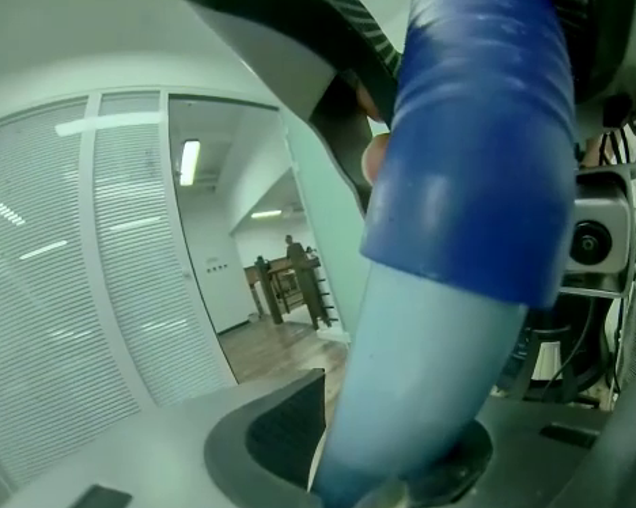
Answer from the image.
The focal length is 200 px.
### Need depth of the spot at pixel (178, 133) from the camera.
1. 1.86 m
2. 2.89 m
2.

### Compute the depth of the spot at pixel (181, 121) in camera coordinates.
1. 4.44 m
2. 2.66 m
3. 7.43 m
2.

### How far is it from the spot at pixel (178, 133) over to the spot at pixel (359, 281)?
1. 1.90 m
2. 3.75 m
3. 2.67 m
2.

